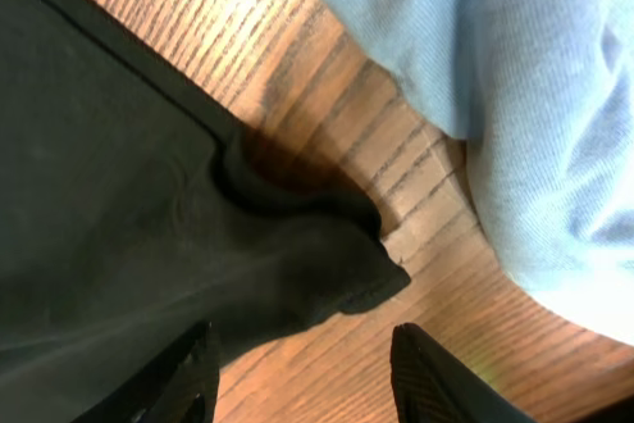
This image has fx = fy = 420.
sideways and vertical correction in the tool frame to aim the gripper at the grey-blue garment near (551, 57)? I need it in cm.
4.8 cm to the right and 6.2 cm up
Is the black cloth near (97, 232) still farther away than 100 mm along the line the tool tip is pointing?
no
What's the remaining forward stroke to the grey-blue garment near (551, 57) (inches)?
roughly 0.5 in
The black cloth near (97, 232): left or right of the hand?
left
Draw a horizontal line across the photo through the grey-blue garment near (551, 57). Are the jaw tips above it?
no
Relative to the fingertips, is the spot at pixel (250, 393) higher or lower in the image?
lower
